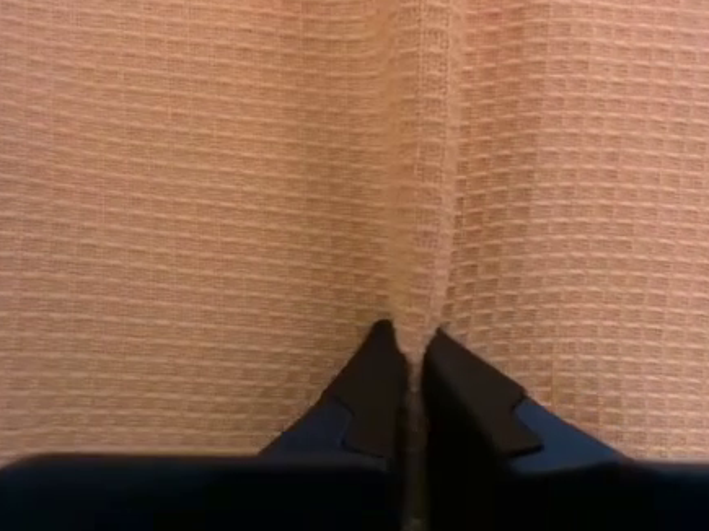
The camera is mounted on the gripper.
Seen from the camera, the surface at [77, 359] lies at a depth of 10.3 cm.
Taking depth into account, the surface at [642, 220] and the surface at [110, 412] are 11.4 cm apart.
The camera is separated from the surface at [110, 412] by 10.4 cm.
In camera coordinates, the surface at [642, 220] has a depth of 10.7 cm.
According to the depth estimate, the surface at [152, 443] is 10.5 cm from the camera.
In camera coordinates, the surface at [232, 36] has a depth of 10.5 cm.
